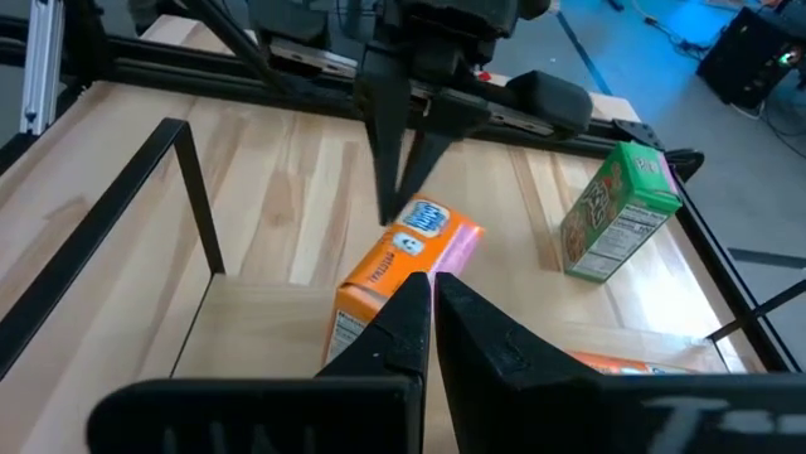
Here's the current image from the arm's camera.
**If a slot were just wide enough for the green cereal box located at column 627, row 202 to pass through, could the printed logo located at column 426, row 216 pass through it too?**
yes

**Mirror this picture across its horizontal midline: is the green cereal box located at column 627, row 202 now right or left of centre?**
right

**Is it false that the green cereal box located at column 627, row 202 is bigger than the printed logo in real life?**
no

